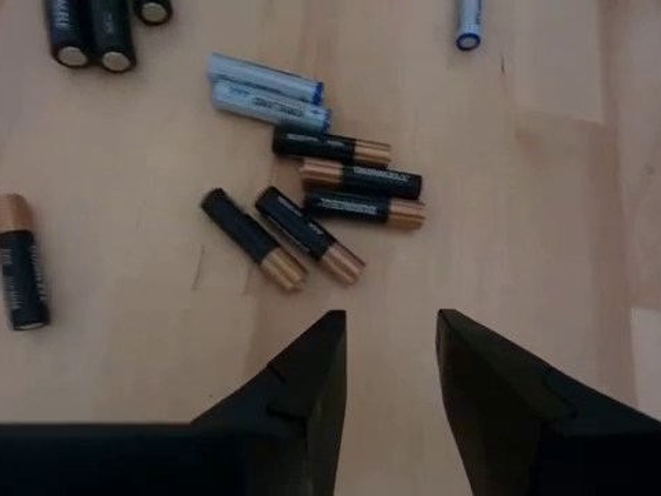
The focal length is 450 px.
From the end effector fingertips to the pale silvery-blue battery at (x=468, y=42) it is 0.137 metres.
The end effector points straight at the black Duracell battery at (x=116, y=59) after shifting 0.092 metres left and 0.066 metres up.
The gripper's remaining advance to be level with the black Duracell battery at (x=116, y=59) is 0.074 metres.
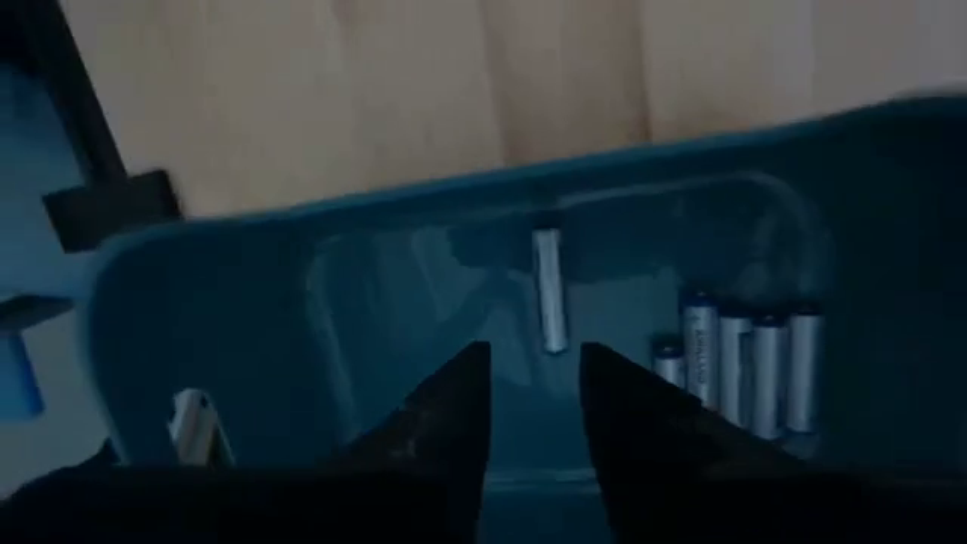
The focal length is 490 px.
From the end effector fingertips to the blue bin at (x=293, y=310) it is 0.103 metres.
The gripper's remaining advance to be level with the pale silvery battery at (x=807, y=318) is 0.040 metres.
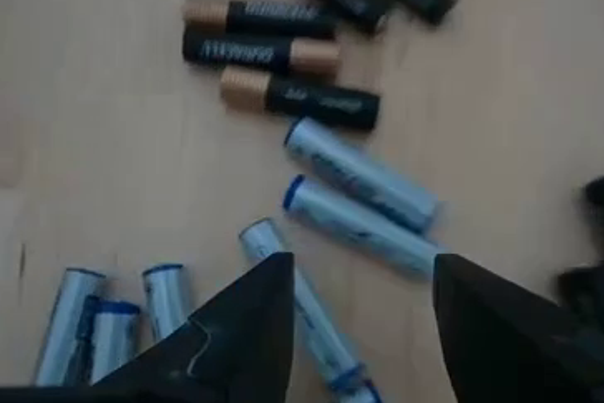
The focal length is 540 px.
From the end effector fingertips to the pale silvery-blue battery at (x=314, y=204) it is 0.031 metres.
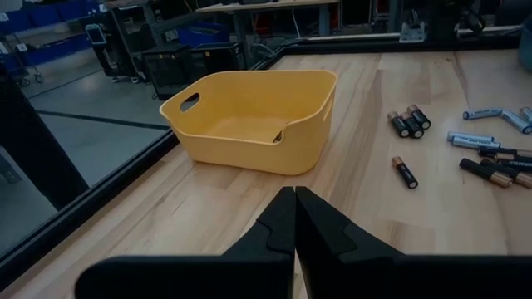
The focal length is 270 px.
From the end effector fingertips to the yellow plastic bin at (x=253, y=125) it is 0.311 metres.
